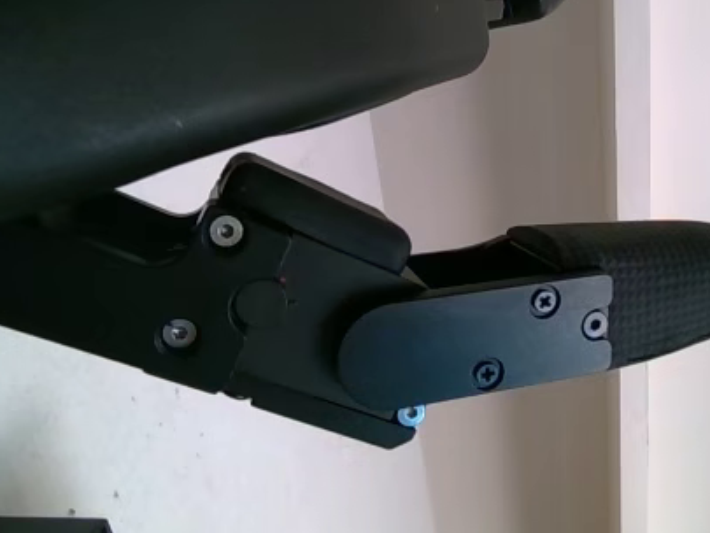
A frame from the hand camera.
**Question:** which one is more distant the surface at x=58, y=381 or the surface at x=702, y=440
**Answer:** Of the surface at x=58, y=381 and the surface at x=702, y=440, the one sitting further away is the surface at x=702, y=440.

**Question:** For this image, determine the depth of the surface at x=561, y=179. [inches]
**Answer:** Relative to the camera, the surface at x=561, y=179 sits at a depth of 19 in.

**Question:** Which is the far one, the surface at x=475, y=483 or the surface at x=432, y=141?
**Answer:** Checking the surface at x=475, y=483 against the surface at x=432, y=141, the farther from the camera turns out to be the surface at x=475, y=483.

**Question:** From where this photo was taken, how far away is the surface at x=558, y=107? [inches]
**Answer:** The distance from the camera to the surface at x=558, y=107 comes out to 18 in.

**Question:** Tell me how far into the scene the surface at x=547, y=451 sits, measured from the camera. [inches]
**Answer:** From the lens, the surface at x=547, y=451 is about 23 in away.

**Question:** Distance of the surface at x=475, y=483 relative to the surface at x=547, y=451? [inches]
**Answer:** The direct distance between the surface at x=547, y=451 and the surface at x=475, y=483 works out to 3 in.

